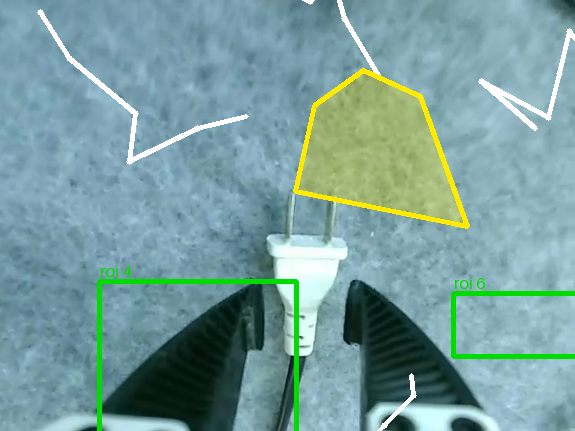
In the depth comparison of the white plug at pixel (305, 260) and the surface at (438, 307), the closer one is the white plug at pixel (305, 260).
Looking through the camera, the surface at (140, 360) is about 13.8 centimetres away.
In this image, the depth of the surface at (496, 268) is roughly 13.5 centimetres.
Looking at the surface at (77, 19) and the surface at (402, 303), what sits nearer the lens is the surface at (77, 19).
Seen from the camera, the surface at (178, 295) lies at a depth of 13.2 centimetres.
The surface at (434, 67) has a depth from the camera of 11.7 centimetres.
